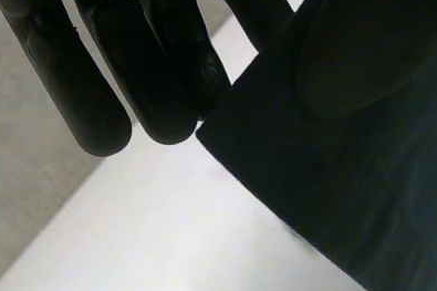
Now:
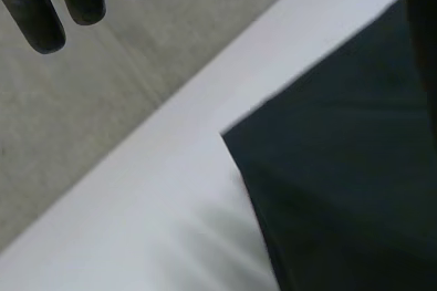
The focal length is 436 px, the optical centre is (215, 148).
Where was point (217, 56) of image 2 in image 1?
[217, 33]
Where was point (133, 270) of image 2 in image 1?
[181, 190]
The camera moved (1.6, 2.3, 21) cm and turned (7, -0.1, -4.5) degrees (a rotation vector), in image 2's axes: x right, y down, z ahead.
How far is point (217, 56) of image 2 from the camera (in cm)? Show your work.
Same point in image 1: (217, 33)
Lens distortion: small
Without the rotation = (217, 33) rotated by (-7, 0.1, 4.5) degrees = (224, 89)
Parallax in y = 89 - 56 = 33 px
Pixels from centre = 89 - 148 = -59 px
Depth = (focal length * move down - pixels from centre * move ahead) / parallax = (436 * 2.3 - (-59) * 21) / 33 = (1002.8 - (-1239)) / 33 = 2241.8 / 33 = 67.9 cm
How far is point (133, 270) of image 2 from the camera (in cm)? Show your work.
Same point in image 1: (181, 190)
Lens distortion: small
Without the rotation = (181, 190) rotated by (-7, 0.1, 4.5) degrees = (176, 242)
Parallax in x = 176 - 133 = 43 px
Pixels from centre = 176 - 215 = -39 px
Depth = (focal length * move right - pixels from centre * move ahead) / parallax = (436 * 1.6 - (-39) * 21) / 43 = (697.6 - (-819)) / 43 = 1516.6 / 43 = 35.3 cm
